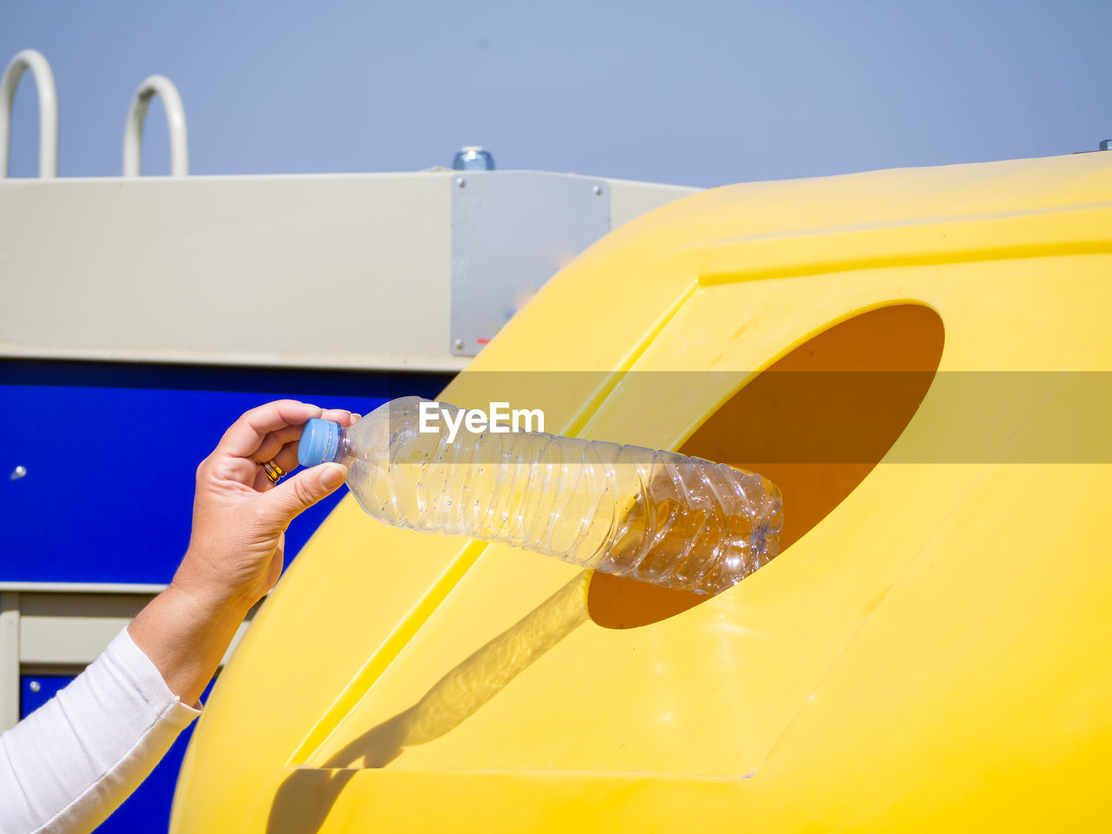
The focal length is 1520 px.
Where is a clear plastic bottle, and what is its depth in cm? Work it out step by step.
Position in the image: (559, 497)
Edge pixels: (298, 447), (778, 540)
Span in the image = √((778 − 298)² + (540 − 447)²) = 489 px
Actual span ≈ 33.6 cm
Depth = focal length × actual span / span in the image = 1520 × 33.6 / 489 = 104.4 cm
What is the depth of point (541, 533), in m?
1.048
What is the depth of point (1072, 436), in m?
0.795
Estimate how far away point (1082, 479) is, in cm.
78.5
